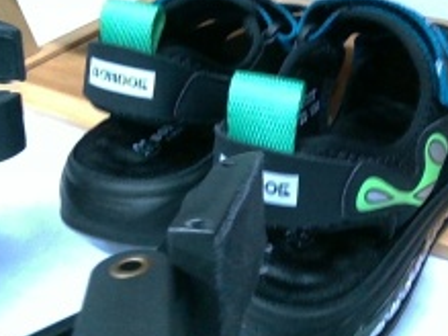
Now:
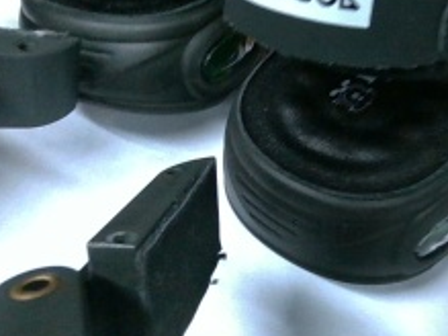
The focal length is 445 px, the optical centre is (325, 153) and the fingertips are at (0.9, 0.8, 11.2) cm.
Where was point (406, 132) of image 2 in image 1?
[337, 260]
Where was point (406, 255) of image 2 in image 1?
out of view
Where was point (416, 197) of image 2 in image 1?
[341, 308]
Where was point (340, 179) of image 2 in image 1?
[289, 296]
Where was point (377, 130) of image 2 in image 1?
[316, 260]
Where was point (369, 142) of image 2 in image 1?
[309, 269]
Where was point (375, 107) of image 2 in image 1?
[316, 243]
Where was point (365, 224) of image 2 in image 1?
[306, 329]
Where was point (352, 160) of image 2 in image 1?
[298, 283]
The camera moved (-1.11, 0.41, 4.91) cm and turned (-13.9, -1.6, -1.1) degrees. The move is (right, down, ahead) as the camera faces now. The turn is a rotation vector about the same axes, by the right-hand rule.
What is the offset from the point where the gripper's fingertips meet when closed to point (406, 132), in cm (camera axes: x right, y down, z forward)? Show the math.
Same point in image 1: (337, 260)
Lens distortion: small
Without the rotation = (337, 260) rotated by (13.9, 1.6, 1.1) degrees = (348, 150)
Parallax in x = 348 - 406 = -58 px
Pixels from centre = 348 - 325 = 23 px
Depth = (focal length * move right - pixels from centre * move ahead) / parallax = (445 * (-1.11) - 23 * 4.91) / (-58) = (-493.95 - 112.93) / (-58) = -606.88 / (-58) = 10.5 cm
Right of the camera = (x - centre x) * depth / focal length = (406 - 325) * 10.5 / 445 = 1.9 cm
Down from the camera = (y - centre y) * depth / focal length = (132 - 153) * 10.5 / 445 = -0.5 cm
Offset = (right, down, depth) - fingertips = (1.9, -0.5, 10.5) - (0.9, 0.8, 11.2) = (1.0, -1.3, -0.7) cm
Between the fingers? maybe
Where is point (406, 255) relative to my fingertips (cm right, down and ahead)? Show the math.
Same point in image 1: out of view, so can't triangulate
Depth: about 10.1 cm
Right of the camera = (x - centre x) * depth / focal length = (406 - 325) * 10.1 / 445 = 1.8 cm
Down from the camera = (y - centre y) * depth / focal length = (255 - 153) * 10.1 / 445 = 2.3 cm
Offset = (right, down, depth) - fingertips = (1.8, 2.3, 10.1) - (0.9, 0.8, 11.2) = (0.9, 1.5, -1.1) cm
Between the fingers? maybe
